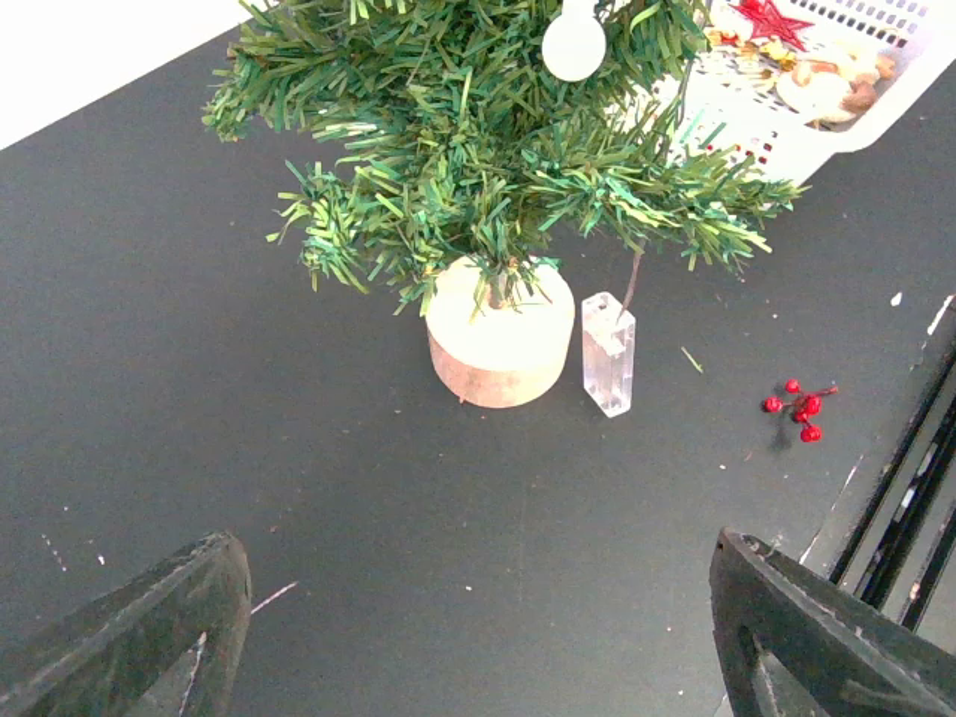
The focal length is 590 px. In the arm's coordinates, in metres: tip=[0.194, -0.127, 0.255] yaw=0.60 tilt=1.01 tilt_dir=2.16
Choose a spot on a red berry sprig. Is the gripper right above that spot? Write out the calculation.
Red berry sprig: pixel (804, 407)
Where the gripper would land: (482, 682)
Offset right in the picture ≈ 0.208 m
Offset up in the picture ≈ 0.158 m
Picture right, in the arm's axes = (cos(yaw), sin(yaw)) = (cos(0.60), sin(0.60)) = (0.825, 0.565)
Picture up, in the arm's axes = (-sin(yaw), cos(yaw)) = (-0.565, 0.825)
Move = offset right × picture right + offset up × picture up = 0.208 × (0.825, 0.565) + 0.158 × (-0.565, 0.825) = (0.082, 0.248) m
New position = tip + move = (0.194, -0.127) + (0.082, 0.248) = (0.276, 0.121) m
Length of the move = √(0.082² + 0.248²) = 0.261 m
Lined up (within 0.02 m)? 0.261 ≥ 0.02, so no
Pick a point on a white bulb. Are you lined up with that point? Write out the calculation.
White bulb: pixel (575, 44)
Where the gripper would land: (482, 682)
Offset right in the picture ≈ 0.022 m
Offset up in the picture ≈ 0.117 m
Picture right, in the arm's axes = (cos(yaw), sin(yaw)) = (cos(0.60), sin(0.60)) = (0.825, 0.565)
Picture up, in the arm's axes = (-sin(yaw), cos(yaw)) = (-0.565, 0.825)
Move = offset right × picture right + offset up × picture up = 0.022 × (0.825, 0.565) + 0.117 × (-0.565, 0.825) = (-0.048, 0.109) m
New position = tip + move = (0.194, -0.127) + (-0.048, 0.109) = (0.146, -0.018) m
Length of the move = √((-0.048)² + 0.109²) = 0.119 m
Lined up (within 0.02 m)? 0.119 ≥ 0.02, so no
